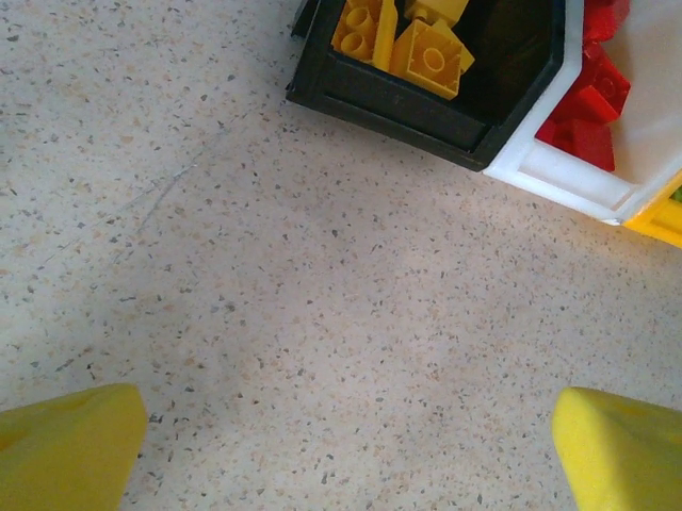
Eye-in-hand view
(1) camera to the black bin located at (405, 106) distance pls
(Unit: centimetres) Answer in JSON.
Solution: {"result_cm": 20.9}
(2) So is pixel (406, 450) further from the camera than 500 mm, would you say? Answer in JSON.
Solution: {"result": false}
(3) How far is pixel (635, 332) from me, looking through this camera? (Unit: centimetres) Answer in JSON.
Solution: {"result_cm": 31.7}
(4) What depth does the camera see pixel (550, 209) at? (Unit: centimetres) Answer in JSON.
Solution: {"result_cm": 29.7}
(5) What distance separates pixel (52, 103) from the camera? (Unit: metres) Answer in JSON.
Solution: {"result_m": 0.179}
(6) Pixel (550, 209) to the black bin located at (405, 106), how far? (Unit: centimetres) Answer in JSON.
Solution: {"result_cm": 15.3}
